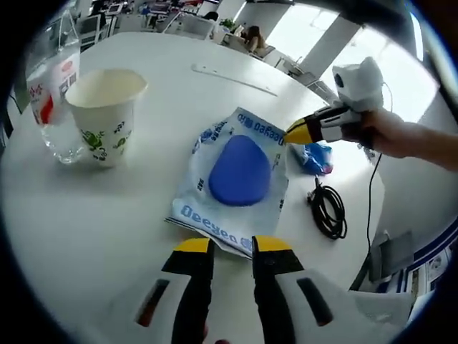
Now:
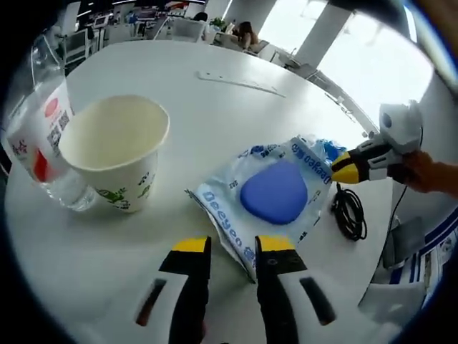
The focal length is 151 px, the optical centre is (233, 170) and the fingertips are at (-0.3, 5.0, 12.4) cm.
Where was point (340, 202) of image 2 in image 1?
[318, 196]
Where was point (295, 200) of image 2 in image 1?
[260, 175]
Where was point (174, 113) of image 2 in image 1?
[161, 95]
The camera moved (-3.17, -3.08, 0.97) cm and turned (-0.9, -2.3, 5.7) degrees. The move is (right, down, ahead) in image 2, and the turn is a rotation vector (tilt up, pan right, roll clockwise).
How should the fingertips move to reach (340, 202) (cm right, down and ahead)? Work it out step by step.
In image 1: (318, 196)
Lens distortion: too large to triangulate
Depth ≈ 20.6 cm
Right of the camera ≈ 18.3 cm
Down from the camera ≈ 5.4 cm
Offset = (right, down, depth) - fingertips = (18.3, 5.4, 20.6) - (-0.3, 5.0, 12.4) = (18.6, 0.4, 8.2) cm
Would closing now pinch that exact spot? no
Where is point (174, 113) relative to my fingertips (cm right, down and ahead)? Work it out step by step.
In image 1: (161, 95)
Lens distortion: too large to triangulate
Depth ≈ 20.4 cm
Right of the camera ≈ -8.8 cm
Down from the camera ≈ -8.6 cm
Offset = (right, down, depth) - fingertips = (-8.8, -8.6, 20.4) - (-0.3, 5.0, 12.4) = (-8.5, -13.6, 8.0) cm
Would closing now pinch that exact spot? no
